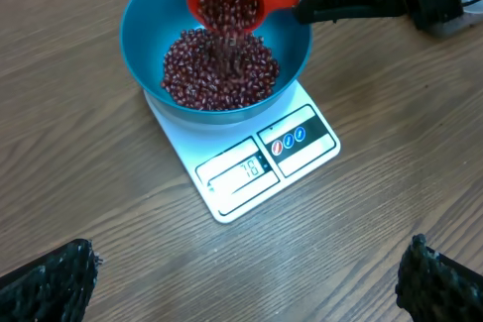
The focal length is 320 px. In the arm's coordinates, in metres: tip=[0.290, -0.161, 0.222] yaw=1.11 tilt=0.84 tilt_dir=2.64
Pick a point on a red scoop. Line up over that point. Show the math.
Red scoop: pixel (225, 0)
Spot straight below the gripper: (240, 269)
Offset right in the image ~ -0.018 m
Offset up in the image ~ 0.196 m
Image right, in the arm's axes = (cos(yaw), sin(yaw)) = (cos(1.11), sin(1.11)) = (0.445, 0.896)
Image up, in the arm's axes = (-sin(yaw), cos(yaw)) = (-0.896, 0.445)
Move = offset right * image right + offset up * image up = -0.018 * (0.445, 0.896) + 0.196 * (-0.896, 0.445) = (-0.184, 0.071) m
New position = tip + move = (0.290, -0.161) + (-0.184, 0.071) = (0.106, -0.090) m
Length of the move = sqrt((-0.184)**2 + 0.071**2) = 0.197 m
Lined up before moving (within 0.02 m)? 0.197 >= 0.02, so no
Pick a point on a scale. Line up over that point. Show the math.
Scale: pixel (272, 154)
Spot straight below the gripper: (240, 269)
Offset right in the image ~ 0.030 m
Offset up in the image ~ 0.111 m
Image right, in the arm's axes = (cos(yaw), sin(yaw)) = (cos(1.11), sin(1.11)) = (0.445, 0.896)
Image up, in the arm's axes = (-sin(yaw), cos(yaw)) = (-0.896, 0.445)
Move = offset right * image right + offset up * image up = 0.030 * (0.445, 0.896) + 0.111 * (-0.896, 0.445) = (-0.086, 0.076) m
New position = tip + move = (0.290, -0.161) + (-0.086, 0.076) = (0.204, -0.085) m
Length of the move = sqrt((-0.086)**2 + 0.076**2) = 0.115 m
Lined up before moving (within 0.02 m)? 0.115 >= 0.02, so no
